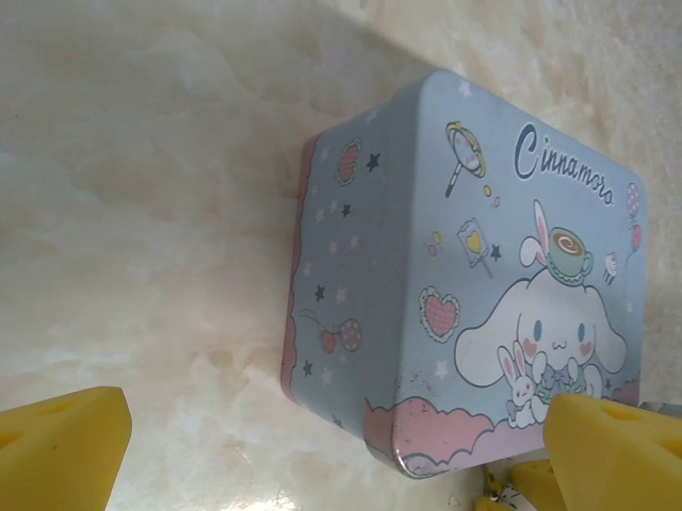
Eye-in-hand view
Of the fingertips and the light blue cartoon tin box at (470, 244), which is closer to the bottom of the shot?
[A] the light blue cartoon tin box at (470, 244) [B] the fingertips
B
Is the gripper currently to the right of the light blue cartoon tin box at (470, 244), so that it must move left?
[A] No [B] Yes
A
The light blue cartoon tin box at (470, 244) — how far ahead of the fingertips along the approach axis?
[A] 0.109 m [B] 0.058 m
B
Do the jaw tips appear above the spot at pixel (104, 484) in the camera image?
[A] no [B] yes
B
